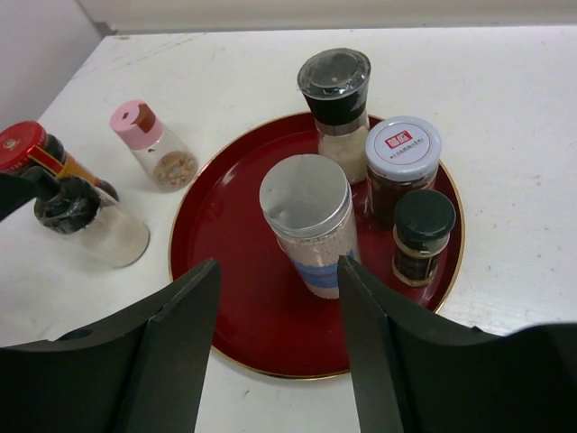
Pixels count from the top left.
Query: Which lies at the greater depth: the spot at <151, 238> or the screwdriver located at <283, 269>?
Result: I can't see the screwdriver here.
